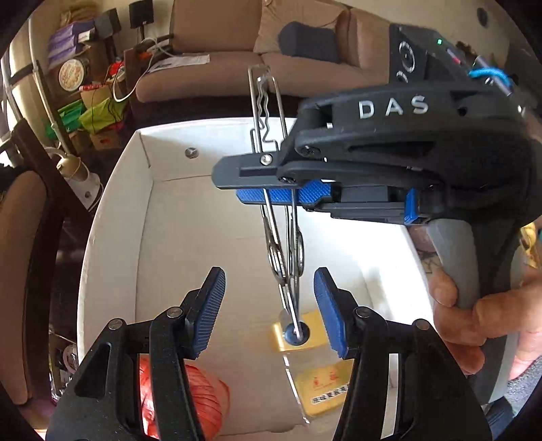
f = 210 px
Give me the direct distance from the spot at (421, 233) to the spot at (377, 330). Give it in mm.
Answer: The distance is about 286 mm.
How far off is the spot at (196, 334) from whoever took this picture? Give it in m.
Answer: Its depth is about 0.067 m.
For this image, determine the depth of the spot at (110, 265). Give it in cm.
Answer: Close to 16.3 cm.
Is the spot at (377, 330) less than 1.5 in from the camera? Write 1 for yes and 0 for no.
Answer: 0
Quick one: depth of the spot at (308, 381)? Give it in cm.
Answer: Close to 13.0 cm.
